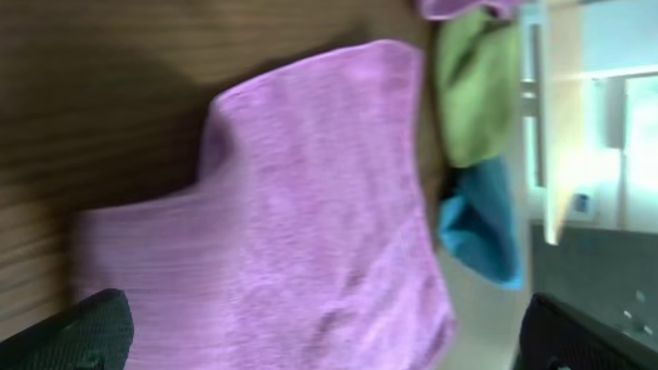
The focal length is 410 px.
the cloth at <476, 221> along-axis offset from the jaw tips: 11.0 inches
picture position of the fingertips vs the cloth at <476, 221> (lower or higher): lower
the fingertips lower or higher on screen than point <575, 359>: higher
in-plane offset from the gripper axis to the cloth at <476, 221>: 6.2 inches to the right, 6.3 inches down
